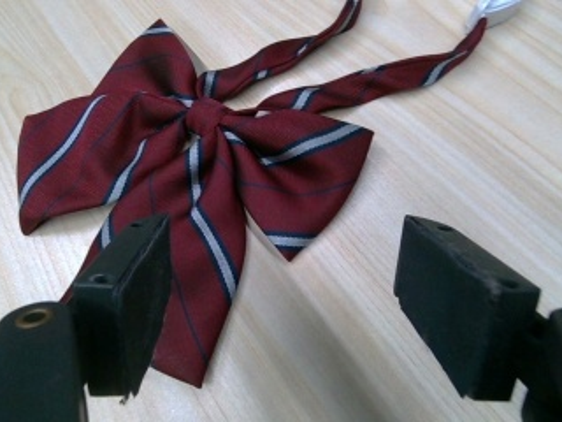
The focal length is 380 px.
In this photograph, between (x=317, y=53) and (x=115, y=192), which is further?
(x=317, y=53)

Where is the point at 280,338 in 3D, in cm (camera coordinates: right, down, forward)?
(-0.1, 4.4, 13.1)

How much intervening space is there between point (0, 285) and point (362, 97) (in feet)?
0.552

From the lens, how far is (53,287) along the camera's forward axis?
14.3 cm

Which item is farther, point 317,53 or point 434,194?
point 317,53

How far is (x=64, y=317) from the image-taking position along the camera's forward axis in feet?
0.201

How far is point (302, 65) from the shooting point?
17.2 centimetres

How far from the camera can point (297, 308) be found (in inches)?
5.28

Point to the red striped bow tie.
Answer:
(192, 150)

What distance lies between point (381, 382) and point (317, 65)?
129 mm

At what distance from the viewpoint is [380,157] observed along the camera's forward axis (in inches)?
5.99

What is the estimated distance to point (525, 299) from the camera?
6.8 centimetres

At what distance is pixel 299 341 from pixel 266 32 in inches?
5.49

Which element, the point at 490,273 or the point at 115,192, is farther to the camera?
the point at 115,192

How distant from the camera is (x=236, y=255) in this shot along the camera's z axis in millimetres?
140

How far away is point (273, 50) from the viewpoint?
0.171 metres

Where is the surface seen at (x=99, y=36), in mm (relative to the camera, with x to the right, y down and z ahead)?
(-95, -92, 191)

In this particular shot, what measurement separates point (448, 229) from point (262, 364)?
0.245 ft
